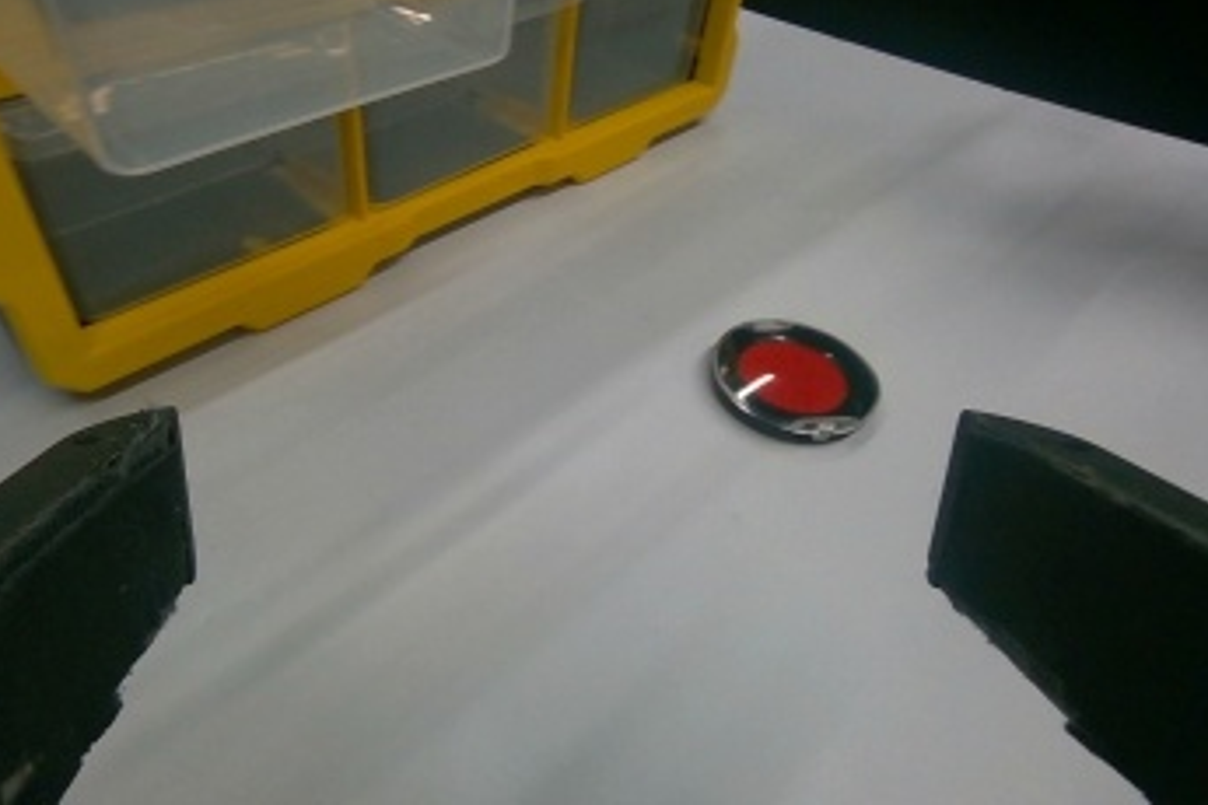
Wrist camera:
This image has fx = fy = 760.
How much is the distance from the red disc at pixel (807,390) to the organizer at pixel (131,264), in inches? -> Around 9.8 inches, point to point.
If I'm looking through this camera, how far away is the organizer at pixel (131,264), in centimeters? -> Approximately 26.8 centimeters.
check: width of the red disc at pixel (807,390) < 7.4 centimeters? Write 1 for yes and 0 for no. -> 1
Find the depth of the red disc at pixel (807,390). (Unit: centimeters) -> Close to 28.3 centimeters.
